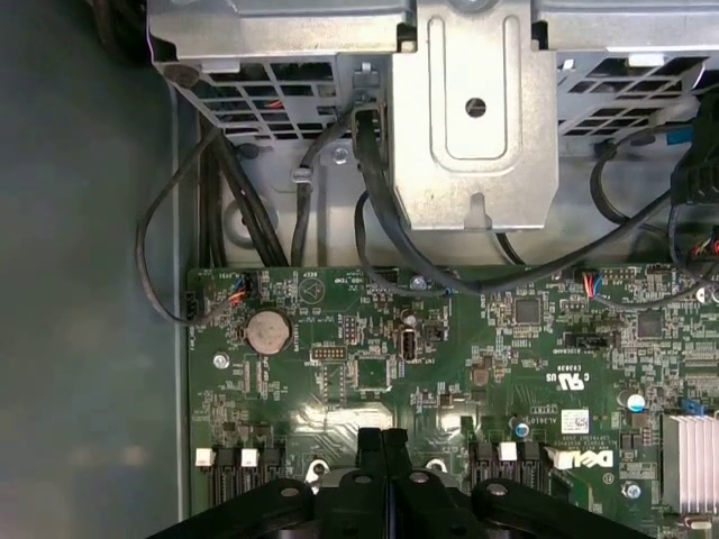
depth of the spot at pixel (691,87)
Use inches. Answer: ~5.7 in
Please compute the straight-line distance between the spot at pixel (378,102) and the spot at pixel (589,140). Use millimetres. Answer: ~131 mm
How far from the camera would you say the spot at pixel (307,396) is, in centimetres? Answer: ~21.2 cm
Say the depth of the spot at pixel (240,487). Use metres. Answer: ~0.203 m
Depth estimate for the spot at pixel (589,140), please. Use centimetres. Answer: ~22.2 cm
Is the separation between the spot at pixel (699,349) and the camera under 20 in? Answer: yes
